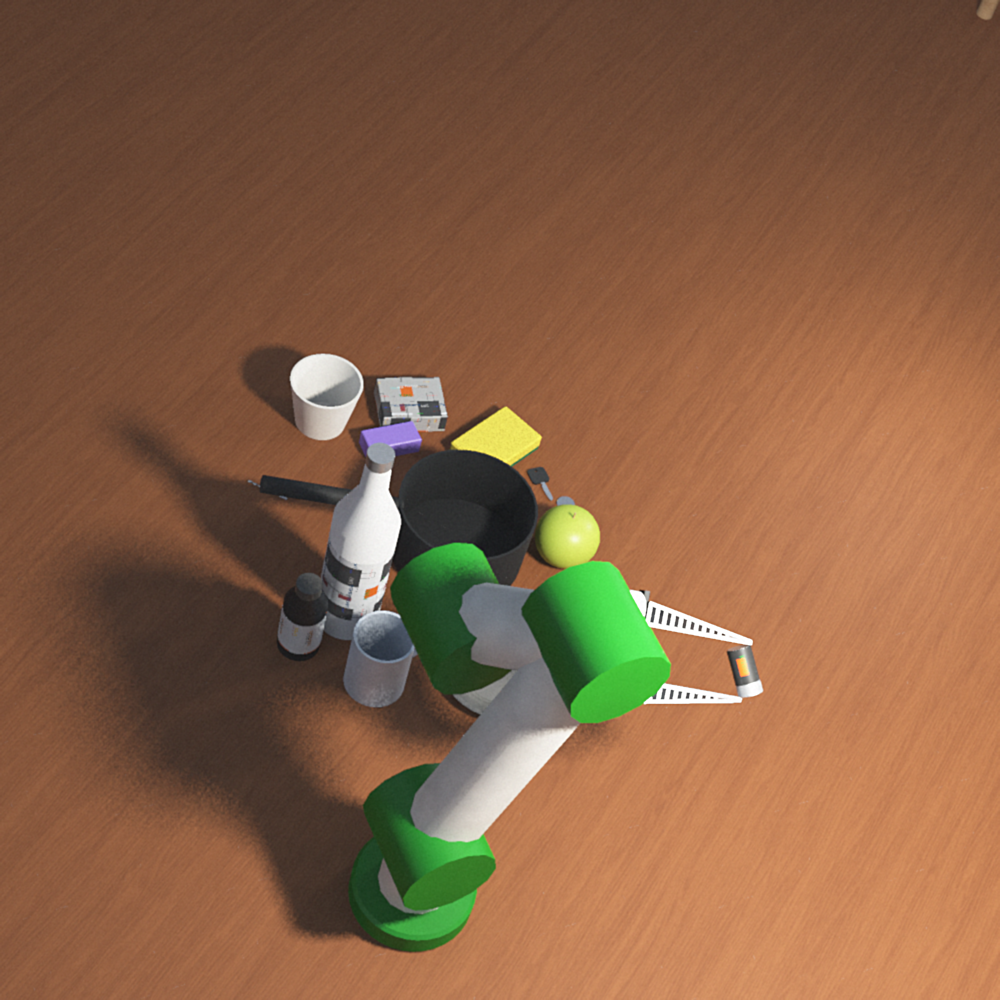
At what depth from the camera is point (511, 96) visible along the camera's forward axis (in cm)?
303.2

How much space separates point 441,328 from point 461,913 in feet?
2.919

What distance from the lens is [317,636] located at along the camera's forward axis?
7.535ft

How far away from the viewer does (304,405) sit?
8.136 ft

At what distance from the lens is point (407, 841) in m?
2.011

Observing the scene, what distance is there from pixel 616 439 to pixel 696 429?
11.7 centimetres

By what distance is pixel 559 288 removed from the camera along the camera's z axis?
9.155ft

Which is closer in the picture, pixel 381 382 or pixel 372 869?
pixel 372 869

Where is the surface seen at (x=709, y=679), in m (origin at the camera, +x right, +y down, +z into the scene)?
(0.254, 0.218, 2.415)

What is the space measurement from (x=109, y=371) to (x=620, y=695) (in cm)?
98.6

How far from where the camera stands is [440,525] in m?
2.481

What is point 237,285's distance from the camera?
2.679 metres

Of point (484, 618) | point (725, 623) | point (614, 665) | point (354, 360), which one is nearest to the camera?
point (614, 665)

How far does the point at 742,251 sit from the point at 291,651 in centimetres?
100.4

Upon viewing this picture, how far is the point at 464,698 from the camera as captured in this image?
2315mm

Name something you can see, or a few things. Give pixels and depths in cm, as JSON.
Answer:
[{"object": "pot", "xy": [449, 507], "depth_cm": 250.2}, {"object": "mug", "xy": [378, 659], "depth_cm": 233.9}]

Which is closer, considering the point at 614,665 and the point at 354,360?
the point at 614,665

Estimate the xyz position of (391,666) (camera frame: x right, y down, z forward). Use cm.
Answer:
(-12.2, 18.7, 223.9)
